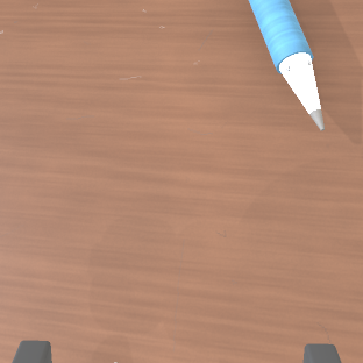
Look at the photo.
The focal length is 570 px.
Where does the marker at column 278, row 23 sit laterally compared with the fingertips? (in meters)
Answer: Right: 0.042 meters.
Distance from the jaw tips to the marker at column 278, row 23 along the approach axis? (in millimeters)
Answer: ~100 millimeters.
